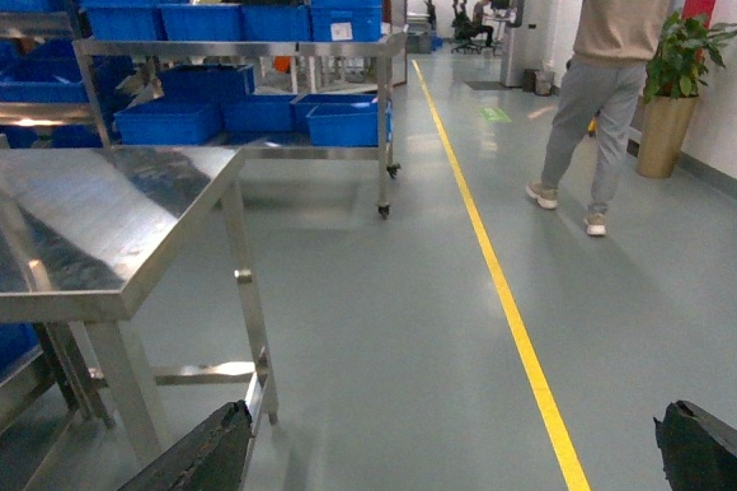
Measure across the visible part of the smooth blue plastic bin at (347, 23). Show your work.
Physical size ≈ 33.9 cm
Endpoints: (313, 23), (380, 23)
Size in pixels = 380 − 313 = 67 px
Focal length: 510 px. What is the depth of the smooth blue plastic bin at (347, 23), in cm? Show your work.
Distance from the camera = focal length × physical size / size in pixels = 510 × 33.9 / 67 = 258.0 cm
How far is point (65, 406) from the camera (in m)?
1.533
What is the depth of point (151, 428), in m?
0.675
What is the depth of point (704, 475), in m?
0.087
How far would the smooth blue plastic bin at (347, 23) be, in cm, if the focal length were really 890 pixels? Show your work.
Distance from the camera = focal length × physical size / size in pixels = 890 × 33.9 / 67 = 450.3 cm
